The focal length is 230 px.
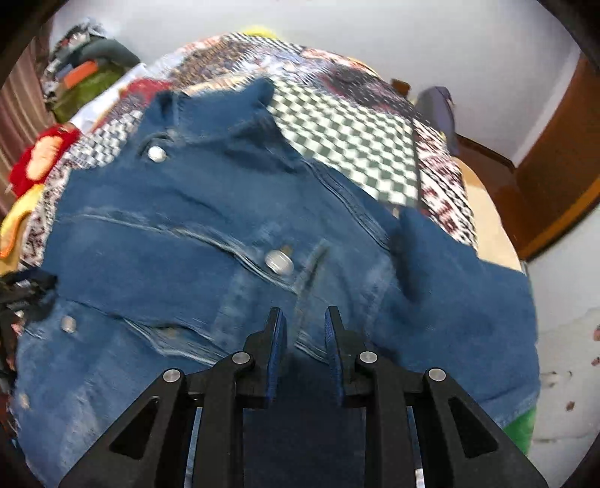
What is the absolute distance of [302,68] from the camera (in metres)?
0.404

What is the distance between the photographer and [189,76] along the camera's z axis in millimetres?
371

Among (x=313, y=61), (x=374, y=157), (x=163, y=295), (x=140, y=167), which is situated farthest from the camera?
(x=313, y=61)

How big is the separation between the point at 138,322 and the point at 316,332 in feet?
0.442

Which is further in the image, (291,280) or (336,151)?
(336,151)

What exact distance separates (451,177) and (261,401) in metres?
0.302

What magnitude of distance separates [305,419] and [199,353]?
77mm

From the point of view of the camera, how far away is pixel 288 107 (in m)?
0.272

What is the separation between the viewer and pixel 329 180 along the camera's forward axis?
0.680ft

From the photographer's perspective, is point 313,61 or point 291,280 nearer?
point 291,280

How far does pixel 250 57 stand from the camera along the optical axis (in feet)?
1.288

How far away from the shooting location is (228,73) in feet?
1.252

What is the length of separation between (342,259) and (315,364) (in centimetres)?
8.3

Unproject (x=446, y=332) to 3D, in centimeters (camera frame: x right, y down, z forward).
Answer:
(8.7, 4.8, 11.4)

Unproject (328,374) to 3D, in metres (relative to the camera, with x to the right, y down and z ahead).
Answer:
(0.017, 0.078, 0.133)

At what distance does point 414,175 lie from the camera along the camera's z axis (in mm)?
236

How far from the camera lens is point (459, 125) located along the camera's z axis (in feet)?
3.890

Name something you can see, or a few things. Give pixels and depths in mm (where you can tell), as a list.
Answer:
- wooden door [555,158]
- jacket [169,244]: 172 mm
